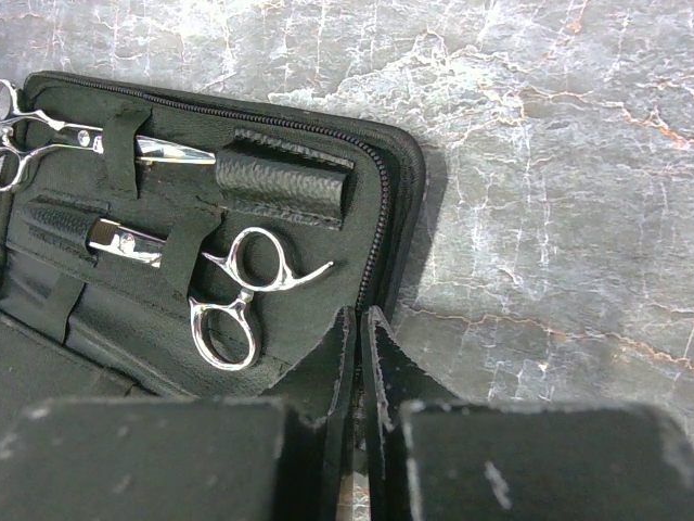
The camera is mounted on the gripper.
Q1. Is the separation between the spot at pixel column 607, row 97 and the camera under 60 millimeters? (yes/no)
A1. No

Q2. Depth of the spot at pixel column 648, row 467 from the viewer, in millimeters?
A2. 30

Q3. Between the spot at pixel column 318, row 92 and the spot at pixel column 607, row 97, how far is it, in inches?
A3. 4

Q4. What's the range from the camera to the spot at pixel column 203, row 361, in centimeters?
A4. 19

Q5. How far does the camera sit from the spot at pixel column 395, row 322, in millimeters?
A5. 162

